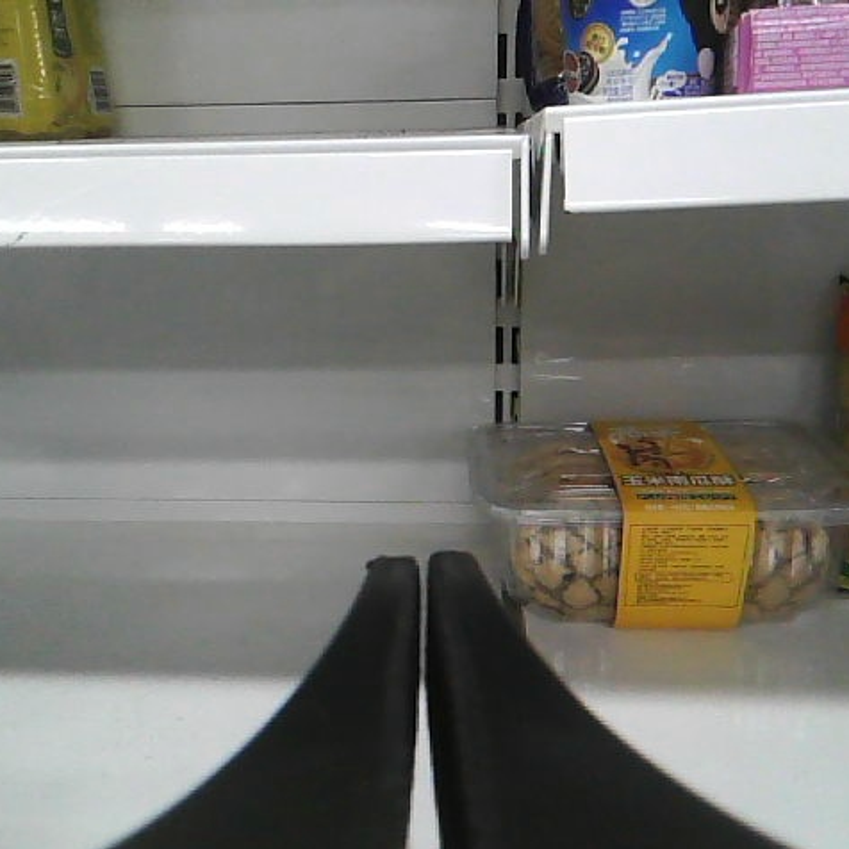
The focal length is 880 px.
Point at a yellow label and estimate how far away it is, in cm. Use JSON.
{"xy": [687, 503], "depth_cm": 49.4}
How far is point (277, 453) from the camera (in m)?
0.685
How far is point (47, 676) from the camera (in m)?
0.519
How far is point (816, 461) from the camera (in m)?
0.559
